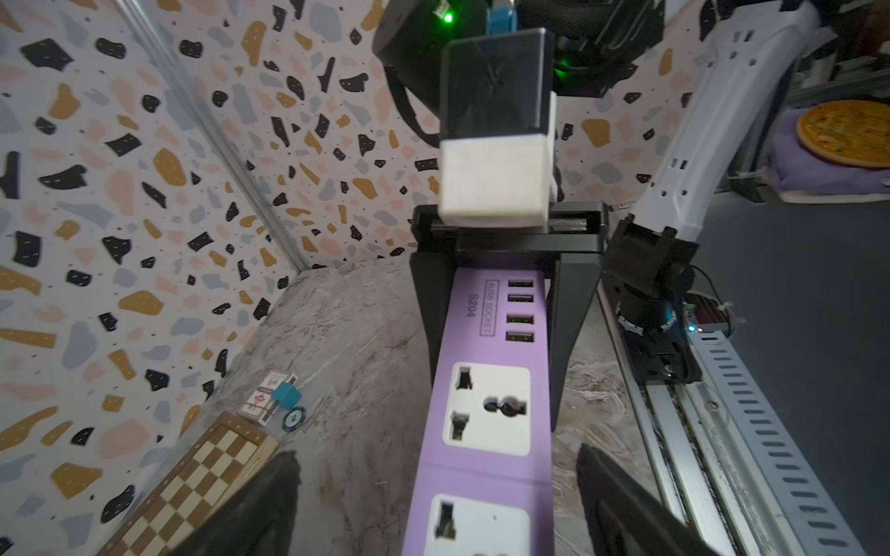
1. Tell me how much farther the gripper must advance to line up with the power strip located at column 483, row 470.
0.7 centimetres
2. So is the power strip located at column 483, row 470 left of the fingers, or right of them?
right
